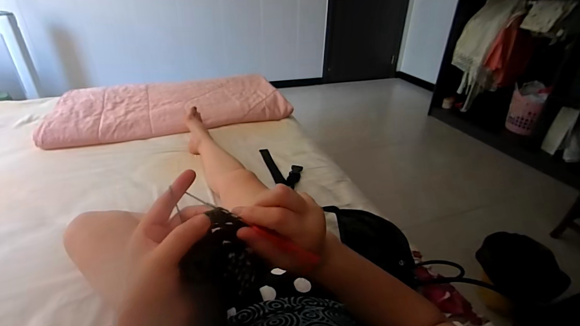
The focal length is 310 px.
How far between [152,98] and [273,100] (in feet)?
1.73

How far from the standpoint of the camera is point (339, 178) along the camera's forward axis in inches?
37.17

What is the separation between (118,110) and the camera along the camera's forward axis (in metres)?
1.20

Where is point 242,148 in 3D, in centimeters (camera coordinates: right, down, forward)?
(-17.0, -5.3, 109.5)

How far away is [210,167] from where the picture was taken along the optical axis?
93.5 cm

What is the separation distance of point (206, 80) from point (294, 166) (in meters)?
0.83

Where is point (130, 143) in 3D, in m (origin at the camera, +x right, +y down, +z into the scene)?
(-0.580, -0.072, 1.115)

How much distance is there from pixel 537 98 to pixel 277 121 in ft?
6.30

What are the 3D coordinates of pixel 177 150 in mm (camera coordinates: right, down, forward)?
(-404, -43, 1095)

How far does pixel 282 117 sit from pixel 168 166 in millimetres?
523

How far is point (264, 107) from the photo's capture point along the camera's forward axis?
1314mm

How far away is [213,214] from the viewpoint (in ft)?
0.83

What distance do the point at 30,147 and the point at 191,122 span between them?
53.6 cm

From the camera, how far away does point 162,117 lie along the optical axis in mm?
1194

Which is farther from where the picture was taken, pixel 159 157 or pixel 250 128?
pixel 250 128

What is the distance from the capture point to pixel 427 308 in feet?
1.16

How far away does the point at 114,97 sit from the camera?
130.7cm

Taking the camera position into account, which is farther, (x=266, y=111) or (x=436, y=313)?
(x=266, y=111)

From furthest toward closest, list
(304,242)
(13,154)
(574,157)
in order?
(574,157), (13,154), (304,242)

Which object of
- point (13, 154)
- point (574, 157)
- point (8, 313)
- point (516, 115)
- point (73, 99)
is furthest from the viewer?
point (516, 115)

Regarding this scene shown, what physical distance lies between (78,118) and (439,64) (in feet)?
8.50

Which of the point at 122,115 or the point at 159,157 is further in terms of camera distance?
the point at 122,115

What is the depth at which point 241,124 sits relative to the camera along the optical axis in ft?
4.07
